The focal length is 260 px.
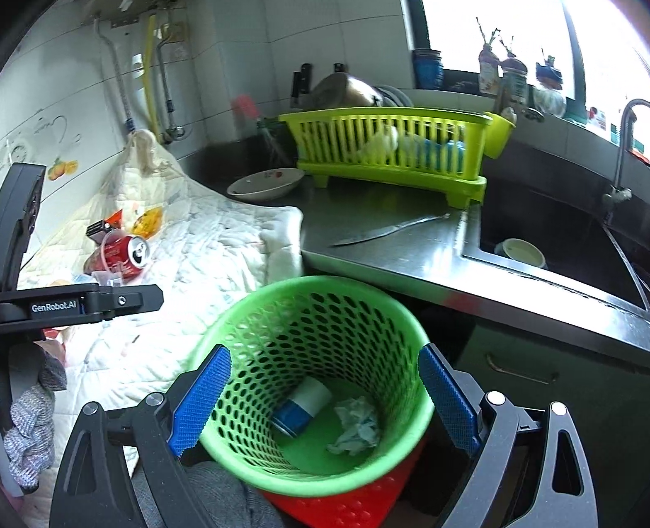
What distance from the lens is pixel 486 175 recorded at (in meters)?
0.55

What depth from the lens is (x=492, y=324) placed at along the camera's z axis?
25.8 cm

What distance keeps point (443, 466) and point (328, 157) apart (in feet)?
2.17

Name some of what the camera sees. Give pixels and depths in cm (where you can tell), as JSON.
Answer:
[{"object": "red perforated tray", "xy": [348, 509]}, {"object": "knife", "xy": [386, 231], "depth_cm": 37.0}, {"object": "steel counter", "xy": [389, 253], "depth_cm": 33.0}, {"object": "crumpled white tissue", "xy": [357, 427], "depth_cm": 33.2}, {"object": "small bowl", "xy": [520, 253], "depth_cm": 47.9}, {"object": "sink", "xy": [572, 240]}]

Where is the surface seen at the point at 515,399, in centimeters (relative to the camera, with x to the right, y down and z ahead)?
(28.8, 19.8, 26.2)

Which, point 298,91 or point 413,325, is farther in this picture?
point 298,91

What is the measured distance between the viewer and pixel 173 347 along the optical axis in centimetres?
25.9

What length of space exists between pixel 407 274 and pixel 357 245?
3.41 inches

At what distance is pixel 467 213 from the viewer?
0.40m

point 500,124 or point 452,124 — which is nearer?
point 452,124

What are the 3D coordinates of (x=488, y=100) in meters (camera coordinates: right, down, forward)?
(0.431, -0.439, 0.468)

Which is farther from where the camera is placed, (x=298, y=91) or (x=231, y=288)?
(x=298, y=91)

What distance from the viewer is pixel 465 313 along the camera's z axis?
0.28 metres

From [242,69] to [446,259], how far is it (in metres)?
0.80

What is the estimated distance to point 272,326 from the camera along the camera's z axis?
0.36 metres

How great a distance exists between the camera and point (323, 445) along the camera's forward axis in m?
0.35

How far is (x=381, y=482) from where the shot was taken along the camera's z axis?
294mm

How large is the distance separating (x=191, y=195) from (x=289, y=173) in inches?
9.86
